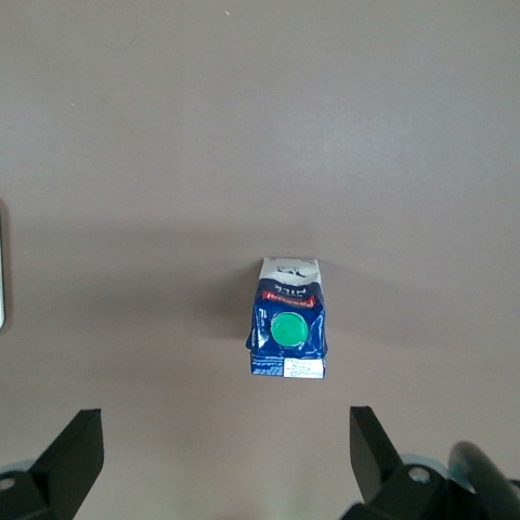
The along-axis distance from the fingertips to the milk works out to 9.0 inches.
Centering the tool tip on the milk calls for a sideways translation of 1.8 inches to the right.
